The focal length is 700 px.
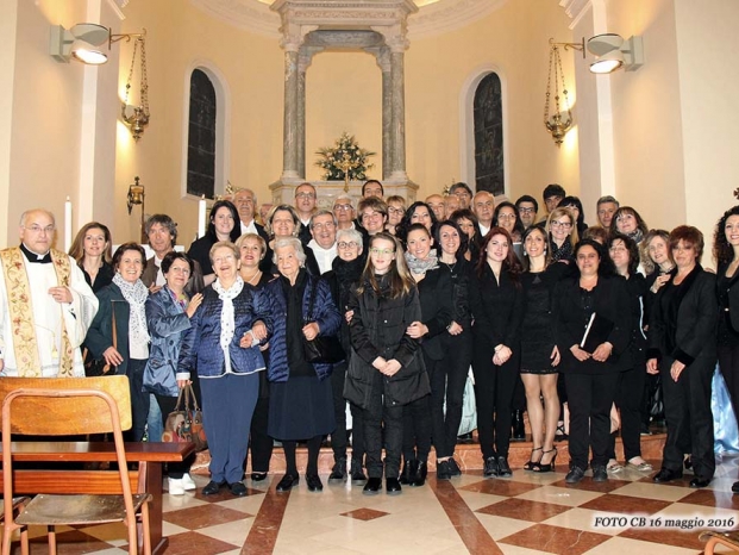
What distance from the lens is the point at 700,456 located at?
403cm

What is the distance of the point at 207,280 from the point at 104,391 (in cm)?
272

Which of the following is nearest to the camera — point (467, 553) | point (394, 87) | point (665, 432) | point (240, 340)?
point (467, 553)

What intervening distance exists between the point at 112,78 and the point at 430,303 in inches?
203

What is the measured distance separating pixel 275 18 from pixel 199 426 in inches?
387

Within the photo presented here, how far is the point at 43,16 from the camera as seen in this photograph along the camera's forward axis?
19.6 ft

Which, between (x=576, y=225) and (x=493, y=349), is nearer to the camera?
(x=493, y=349)

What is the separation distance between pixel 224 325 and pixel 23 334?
3.45 feet

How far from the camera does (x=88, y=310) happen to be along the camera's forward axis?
13.0ft

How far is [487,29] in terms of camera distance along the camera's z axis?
37.9 feet

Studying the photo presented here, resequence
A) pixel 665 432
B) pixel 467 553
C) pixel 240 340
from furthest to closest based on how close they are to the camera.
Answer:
pixel 665 432
pixel 240 340
pixel 467 553

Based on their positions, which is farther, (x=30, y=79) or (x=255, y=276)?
(x=30, y=79)

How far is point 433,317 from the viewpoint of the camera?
4.15 m

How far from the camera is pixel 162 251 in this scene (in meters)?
4.83

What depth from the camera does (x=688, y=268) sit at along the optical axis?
4.23m

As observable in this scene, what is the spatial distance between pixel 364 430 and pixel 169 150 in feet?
24.7

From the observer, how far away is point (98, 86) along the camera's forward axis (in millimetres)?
7110

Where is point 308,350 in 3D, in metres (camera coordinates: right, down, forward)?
(-0.35, 0.42, 4.00)

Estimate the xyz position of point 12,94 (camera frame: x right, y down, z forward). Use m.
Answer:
(-2.77, -1.42, 5.43)

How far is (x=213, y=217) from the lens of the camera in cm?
486

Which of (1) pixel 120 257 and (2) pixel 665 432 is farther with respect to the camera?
(2) pixel 665 432

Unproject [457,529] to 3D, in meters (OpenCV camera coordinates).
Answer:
(0.40, 1.15, 3.19)

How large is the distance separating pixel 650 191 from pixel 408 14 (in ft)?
20.5
